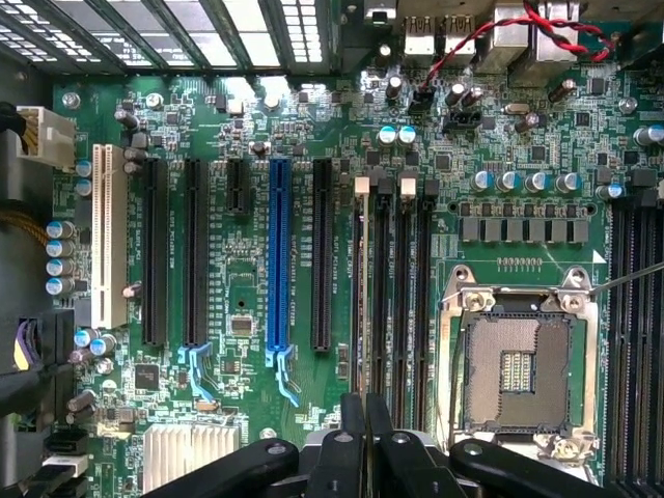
In this image, the depth of pixel (171, 220) is roughly 20.1 cm.
In this image, the depth of pixel (370, 278) is roughly 19.9 cm.
In this image, the depth of pixel (180, 442) is roughly 19.8 cm.
